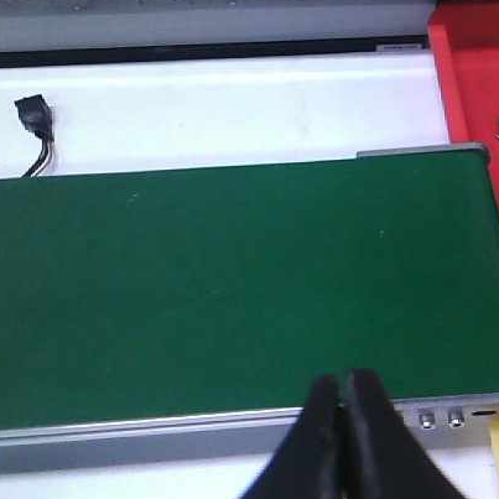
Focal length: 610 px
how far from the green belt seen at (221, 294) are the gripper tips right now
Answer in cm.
20.8 centimetres
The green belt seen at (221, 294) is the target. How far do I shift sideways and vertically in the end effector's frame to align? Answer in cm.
6.6 centimetres to the left / 5.9 centimetres down
